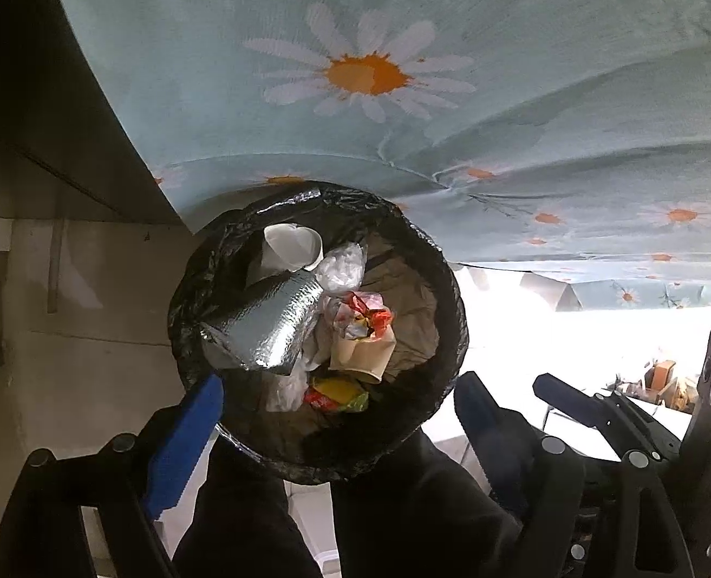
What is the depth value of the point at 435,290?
about 31.9 centimetres

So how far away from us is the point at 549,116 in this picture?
about 8.5 centimetres

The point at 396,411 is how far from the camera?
about 32.3 centimetres

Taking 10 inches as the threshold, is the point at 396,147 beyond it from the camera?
no

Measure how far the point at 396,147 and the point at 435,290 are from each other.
about 19.6 centimetres

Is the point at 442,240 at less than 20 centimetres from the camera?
no

